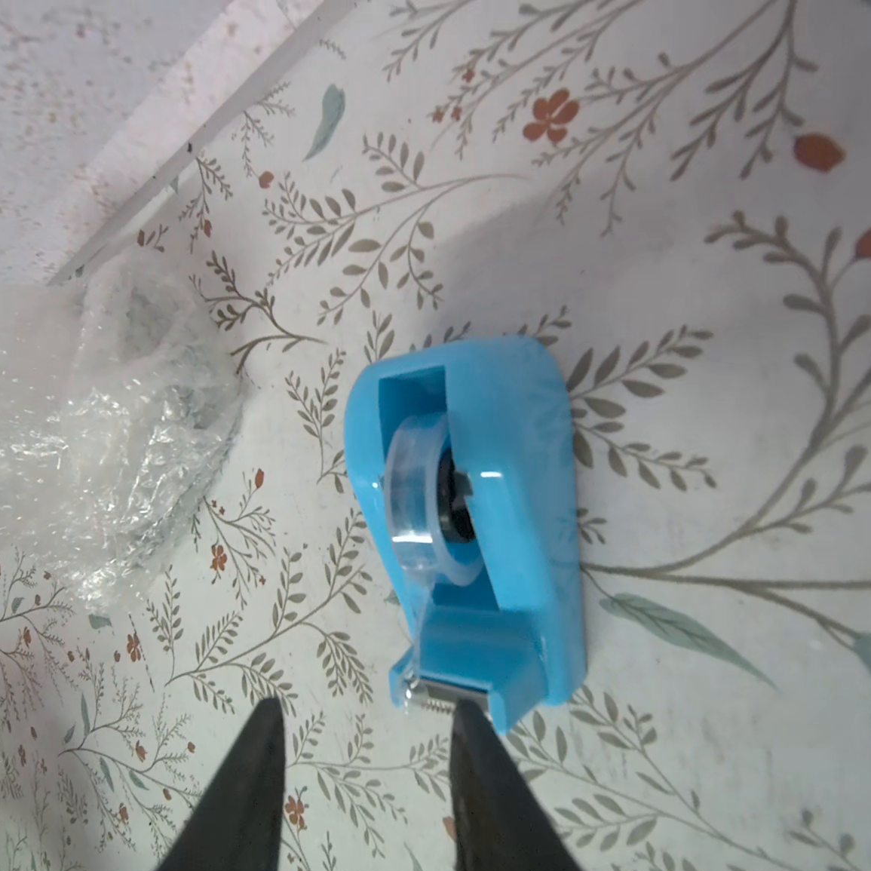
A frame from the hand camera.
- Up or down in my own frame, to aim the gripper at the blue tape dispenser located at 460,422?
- The gripper should go up.
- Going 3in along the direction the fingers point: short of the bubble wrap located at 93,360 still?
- Yes.
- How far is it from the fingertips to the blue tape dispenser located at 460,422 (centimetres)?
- My estimate: 6.7cm.
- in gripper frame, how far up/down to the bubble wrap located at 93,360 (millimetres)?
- Shift 26mm up.
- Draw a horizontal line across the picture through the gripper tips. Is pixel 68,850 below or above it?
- In the picture, pixel 68,850 is below the gripper tips.
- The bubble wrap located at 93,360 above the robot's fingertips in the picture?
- Yes.
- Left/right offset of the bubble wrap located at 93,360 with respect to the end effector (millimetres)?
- 109mm to the left, roughly.
